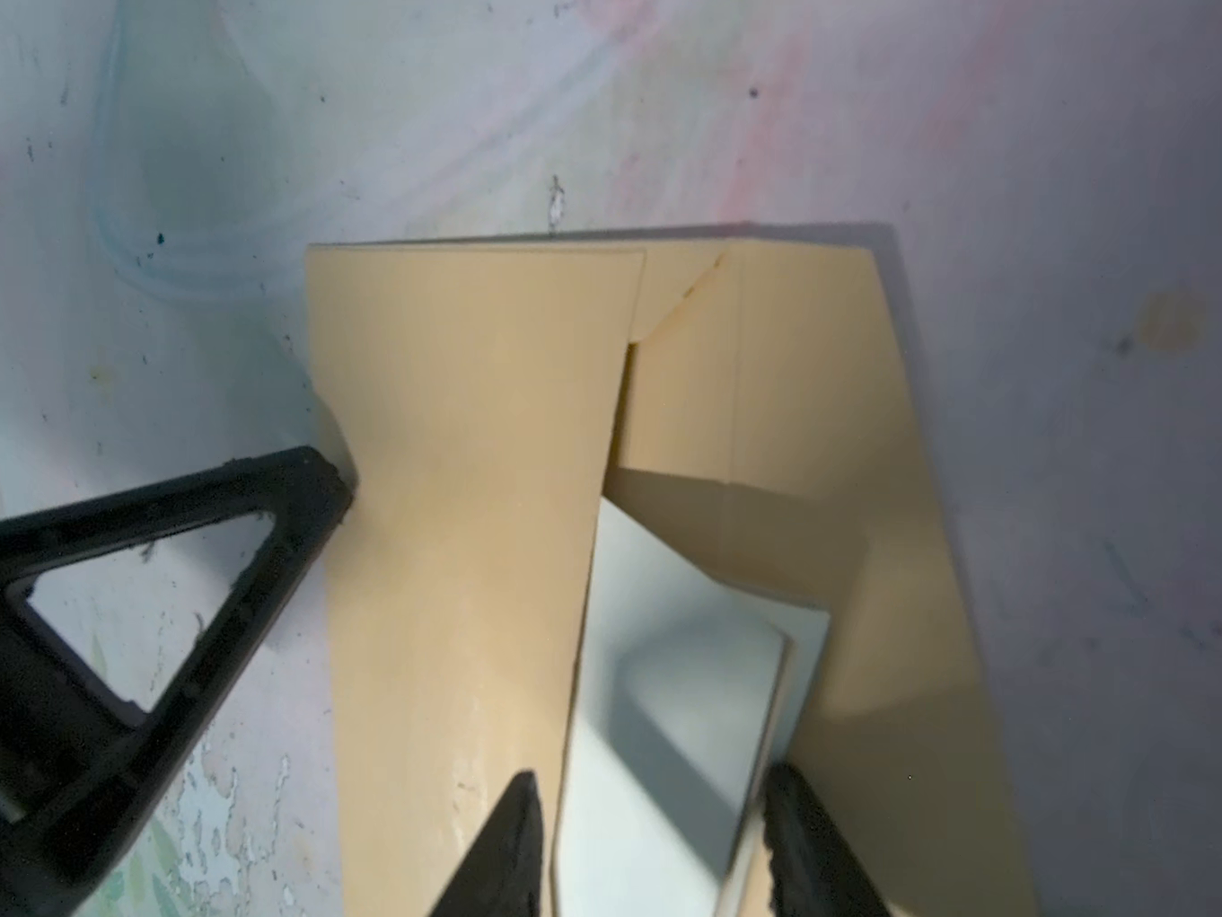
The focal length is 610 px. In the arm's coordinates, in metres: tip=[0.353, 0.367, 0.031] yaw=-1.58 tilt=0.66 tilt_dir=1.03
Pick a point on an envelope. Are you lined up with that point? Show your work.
Envelope: at (675, 374)
Spot straight below the gripper: (666, 773)
Gap right in the image ≈ -0.001 m
Gap up in the image ≈ 0.062 m
Image right, in the arm's axes = (cos(yaw), sin(yaw)) = (cos(-1.58), sin(-1.58)) = (-0.009, -1.000)
Image up, in the arm's axes = (-sin(yaw), cos(yaw)) = (1.000, -0.009)
Move = gap right * image right + gap up * image up = -0.001 * (-0.009, -1.000) + 0.062 * (1.000, -0.009) = (0.062, 0.000) m
Target = tip + move = (0.353, 0.367) + (0.062, 0.000) = (0.415, 0.367) m
Length of the move = sqrt(0.062^2 + 0.000^2) = 0.062 m
Lined up (within 0.02 m)? 0.062 >= 0.02, so no
